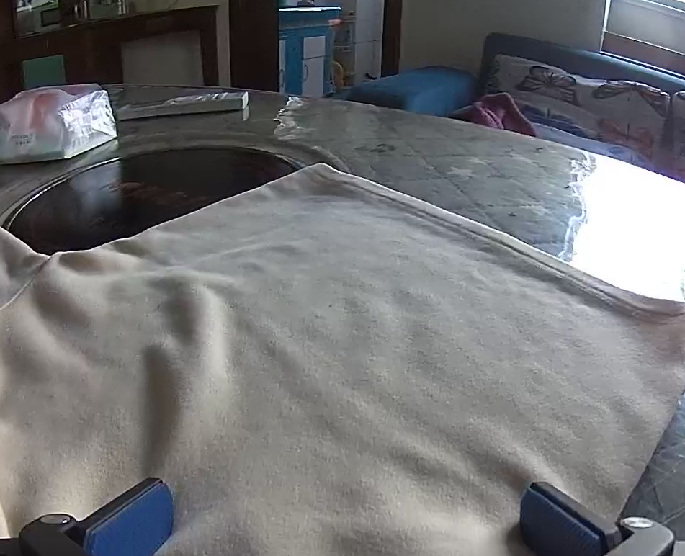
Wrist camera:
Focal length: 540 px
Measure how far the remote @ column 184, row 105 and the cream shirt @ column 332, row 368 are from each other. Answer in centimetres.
Best guess: 49.4 cm.

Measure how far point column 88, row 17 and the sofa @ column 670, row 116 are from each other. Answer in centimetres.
Best guess: 254.1 cm.

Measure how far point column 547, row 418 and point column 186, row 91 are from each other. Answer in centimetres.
Best guess: 70.5 cm.

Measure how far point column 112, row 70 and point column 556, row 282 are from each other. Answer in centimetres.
Best guess: 278.5 cm.

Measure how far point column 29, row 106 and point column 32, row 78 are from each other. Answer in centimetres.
Best guess: 347.6 cm.

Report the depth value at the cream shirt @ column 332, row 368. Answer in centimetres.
I'd estimate 20.1 cm.

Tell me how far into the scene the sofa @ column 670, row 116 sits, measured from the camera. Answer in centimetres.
About 143.1 cm from the camera.

